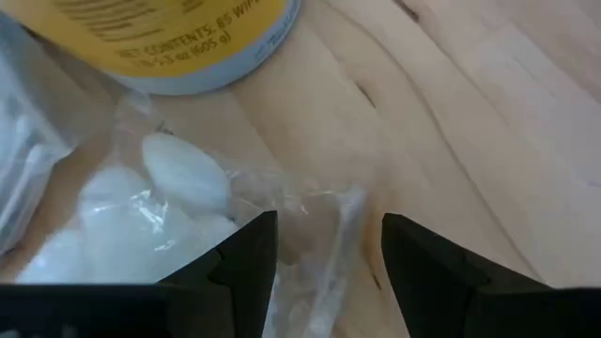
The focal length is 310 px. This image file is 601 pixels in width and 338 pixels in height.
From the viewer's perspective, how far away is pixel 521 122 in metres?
0.11

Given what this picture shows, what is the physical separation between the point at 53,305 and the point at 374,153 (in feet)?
0.34

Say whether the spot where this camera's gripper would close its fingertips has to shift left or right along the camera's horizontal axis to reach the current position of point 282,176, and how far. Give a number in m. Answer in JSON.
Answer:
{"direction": "left", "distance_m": 0.018}

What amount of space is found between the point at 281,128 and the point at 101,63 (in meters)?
0.07

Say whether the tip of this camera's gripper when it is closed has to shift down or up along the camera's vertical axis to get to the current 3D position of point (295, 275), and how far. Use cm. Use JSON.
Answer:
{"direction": "down", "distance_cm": 2.1}

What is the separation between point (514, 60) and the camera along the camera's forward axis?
0.12 meters

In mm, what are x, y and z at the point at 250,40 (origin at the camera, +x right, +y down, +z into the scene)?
(-18, -46, 109)

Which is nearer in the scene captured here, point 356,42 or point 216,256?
point 216,256

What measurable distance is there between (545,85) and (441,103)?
3.8 centimetres

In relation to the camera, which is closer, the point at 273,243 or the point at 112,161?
the point at 273,243

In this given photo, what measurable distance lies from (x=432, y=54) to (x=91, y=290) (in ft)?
0.43

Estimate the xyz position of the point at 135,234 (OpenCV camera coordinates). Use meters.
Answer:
(-0.057, 0.022, 0.104)

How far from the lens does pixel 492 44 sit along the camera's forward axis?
119 mm

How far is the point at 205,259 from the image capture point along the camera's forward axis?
0.07 metres

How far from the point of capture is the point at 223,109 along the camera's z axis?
0.418 ft

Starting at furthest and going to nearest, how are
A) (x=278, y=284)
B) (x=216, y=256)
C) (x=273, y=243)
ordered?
(x=278, y=284) > (x=273, y=243) > (x=216, y=256)

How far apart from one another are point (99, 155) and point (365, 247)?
0.385 ft

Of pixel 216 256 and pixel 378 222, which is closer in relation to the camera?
pixel 216 256

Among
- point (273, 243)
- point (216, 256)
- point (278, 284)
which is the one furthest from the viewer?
point (278, 284)

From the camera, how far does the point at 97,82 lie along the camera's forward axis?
0.14m

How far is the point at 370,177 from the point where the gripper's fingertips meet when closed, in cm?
2.3

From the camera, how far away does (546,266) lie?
105 millimetres

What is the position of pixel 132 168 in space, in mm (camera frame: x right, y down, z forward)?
(-65, -1, 116)

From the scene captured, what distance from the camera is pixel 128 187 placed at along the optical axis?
110 mm

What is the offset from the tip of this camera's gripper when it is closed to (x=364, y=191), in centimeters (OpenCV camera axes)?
(1.4, -1.1, 0.7)

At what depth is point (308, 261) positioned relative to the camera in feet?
0.38
